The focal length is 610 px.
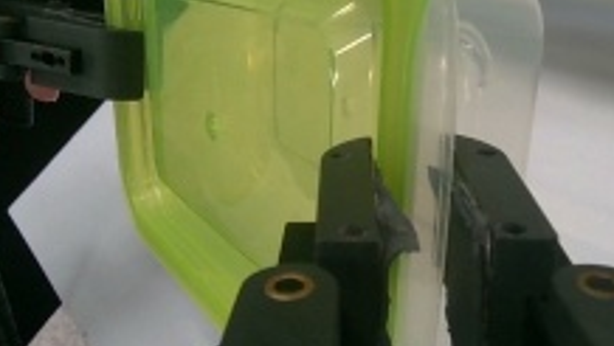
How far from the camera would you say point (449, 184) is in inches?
3.50

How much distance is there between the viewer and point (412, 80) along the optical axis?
0.085m

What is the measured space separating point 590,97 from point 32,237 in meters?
0.408

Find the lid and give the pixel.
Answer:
(252, 82)

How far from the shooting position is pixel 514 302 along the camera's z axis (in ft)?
0.239

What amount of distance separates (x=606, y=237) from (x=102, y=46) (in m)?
0.197

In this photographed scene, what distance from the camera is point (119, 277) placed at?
397 millimetres

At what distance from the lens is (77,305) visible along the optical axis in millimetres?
406

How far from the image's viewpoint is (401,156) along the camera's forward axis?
8.8 centimetres

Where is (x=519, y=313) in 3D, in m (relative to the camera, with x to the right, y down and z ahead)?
(0.026, 0.017, 0.073)

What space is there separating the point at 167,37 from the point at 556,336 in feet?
0.557

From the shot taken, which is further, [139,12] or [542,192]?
[542,192]

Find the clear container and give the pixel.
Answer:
(485, 57)

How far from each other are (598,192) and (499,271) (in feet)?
0.647

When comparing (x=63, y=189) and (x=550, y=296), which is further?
(x=63, y=189)

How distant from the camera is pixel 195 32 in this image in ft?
0.637

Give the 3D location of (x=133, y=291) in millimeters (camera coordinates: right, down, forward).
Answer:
(-104, 71, 382)

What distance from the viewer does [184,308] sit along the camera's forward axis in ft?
1.143

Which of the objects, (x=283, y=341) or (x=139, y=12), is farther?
(x=139, y=12)
